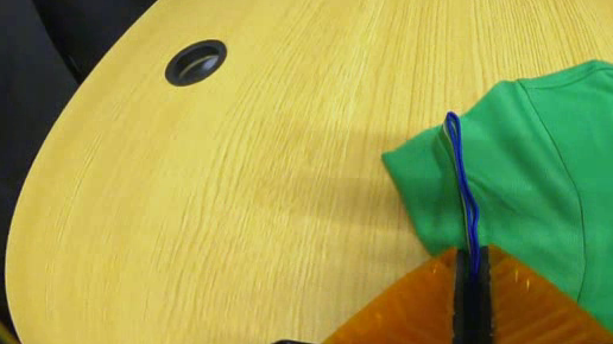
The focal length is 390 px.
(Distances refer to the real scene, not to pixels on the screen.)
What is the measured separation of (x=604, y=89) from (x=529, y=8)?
4.24 inches

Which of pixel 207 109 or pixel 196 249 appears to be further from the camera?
pixel 207 109

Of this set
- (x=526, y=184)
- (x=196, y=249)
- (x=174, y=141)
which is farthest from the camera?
(x=174, y=141)

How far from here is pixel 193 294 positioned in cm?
16.9

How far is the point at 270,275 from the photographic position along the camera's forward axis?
165 mm

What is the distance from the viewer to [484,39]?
0.690ft

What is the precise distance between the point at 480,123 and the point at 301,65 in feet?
0.406

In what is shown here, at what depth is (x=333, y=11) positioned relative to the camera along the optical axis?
27.4 cm

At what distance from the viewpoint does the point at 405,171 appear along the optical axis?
17.3 centimetres

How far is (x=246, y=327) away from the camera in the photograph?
15.4cm

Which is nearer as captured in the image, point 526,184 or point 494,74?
point 526,184

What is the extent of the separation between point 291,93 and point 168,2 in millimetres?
261

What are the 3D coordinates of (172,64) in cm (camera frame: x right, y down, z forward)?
(-11.5, -8.7, 28.7)

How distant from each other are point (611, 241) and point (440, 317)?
95 millimetres

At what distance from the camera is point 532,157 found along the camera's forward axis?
15.4cm

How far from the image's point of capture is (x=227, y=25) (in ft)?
0.988

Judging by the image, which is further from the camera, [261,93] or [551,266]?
[261,93]

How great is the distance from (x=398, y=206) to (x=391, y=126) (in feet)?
0.166

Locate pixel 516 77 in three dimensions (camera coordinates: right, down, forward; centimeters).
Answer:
(11.7, -6.0, 18.4)

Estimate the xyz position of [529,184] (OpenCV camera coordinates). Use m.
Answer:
(0.100, 0.009, 0.152)

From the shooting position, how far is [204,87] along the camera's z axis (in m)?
0.255

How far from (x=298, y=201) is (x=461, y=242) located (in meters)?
0.076

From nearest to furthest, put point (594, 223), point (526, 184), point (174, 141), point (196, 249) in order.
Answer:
point (594, 223) → point (526, 184) → point (196, 249) → point (174, 141)
